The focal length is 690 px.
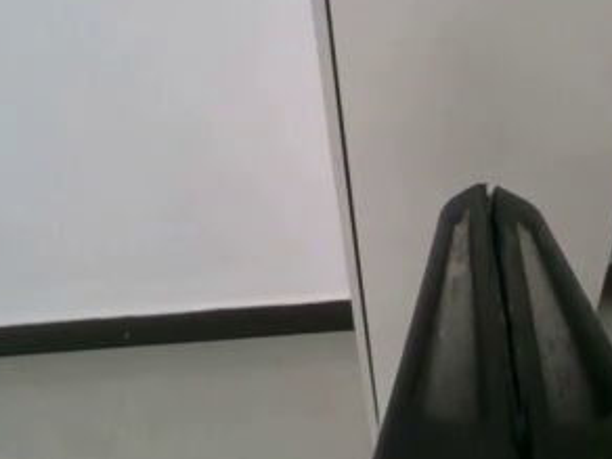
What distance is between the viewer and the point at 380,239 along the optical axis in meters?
0.61

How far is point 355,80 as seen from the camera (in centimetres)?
49.4

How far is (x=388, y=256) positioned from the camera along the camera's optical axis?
62.4 cm

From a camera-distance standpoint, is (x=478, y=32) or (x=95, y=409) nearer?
(x=478, y=32)

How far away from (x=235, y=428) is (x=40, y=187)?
433 mm

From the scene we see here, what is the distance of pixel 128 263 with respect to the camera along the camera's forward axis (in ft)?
3.47

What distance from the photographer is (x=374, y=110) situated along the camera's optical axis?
1.679 ft

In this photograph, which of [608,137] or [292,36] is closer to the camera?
[608,137]

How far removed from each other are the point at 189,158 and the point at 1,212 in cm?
27.4

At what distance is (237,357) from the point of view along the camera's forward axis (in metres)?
1.14

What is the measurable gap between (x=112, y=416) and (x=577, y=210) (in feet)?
2.63

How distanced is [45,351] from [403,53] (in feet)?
3.02

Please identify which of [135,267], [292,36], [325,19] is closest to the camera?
[325,19]

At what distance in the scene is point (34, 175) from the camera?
3.124 ft

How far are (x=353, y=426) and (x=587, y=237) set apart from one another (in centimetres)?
54.1

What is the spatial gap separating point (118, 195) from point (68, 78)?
176 millimetres

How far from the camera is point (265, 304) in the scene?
111.2cm

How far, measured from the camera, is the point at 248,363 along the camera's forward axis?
113.3 centimetres

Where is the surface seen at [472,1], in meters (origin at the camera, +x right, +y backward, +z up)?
(0.112, -0.452, 0.154)

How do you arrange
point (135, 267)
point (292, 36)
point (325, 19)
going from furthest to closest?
point (135, 267)
point (292, 36)
point (325, 19)

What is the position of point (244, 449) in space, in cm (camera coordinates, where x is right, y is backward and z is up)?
(-8.7, -103.5, -32.2)

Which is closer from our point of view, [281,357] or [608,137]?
[608,137]

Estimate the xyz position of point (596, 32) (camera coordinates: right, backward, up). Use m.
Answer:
(0.208, -0.468, 0.143)
